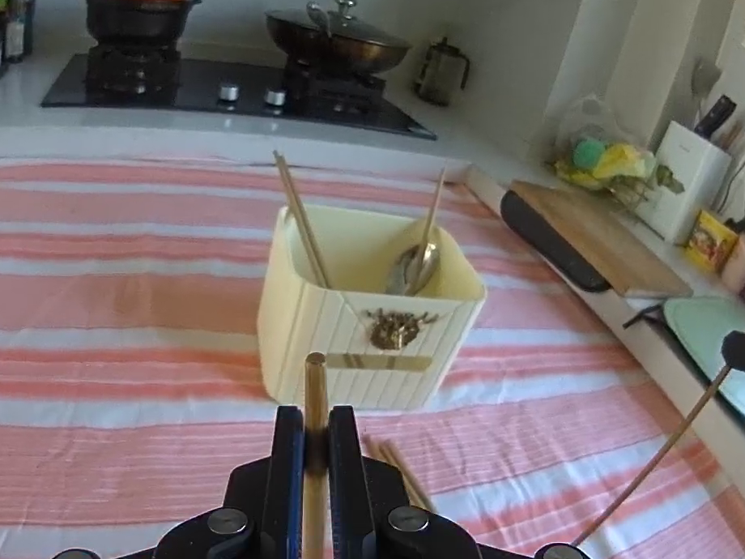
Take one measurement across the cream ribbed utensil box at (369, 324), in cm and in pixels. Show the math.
True size ≈ 17.7 cm
Opposite edges: (359, 408), (383, 214)
Apparent size = sqrt((383 - 359)^2 + (408 - 214)^2) = 195 px
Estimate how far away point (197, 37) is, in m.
1.139
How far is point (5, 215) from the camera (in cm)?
52.4
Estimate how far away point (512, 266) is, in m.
0.707
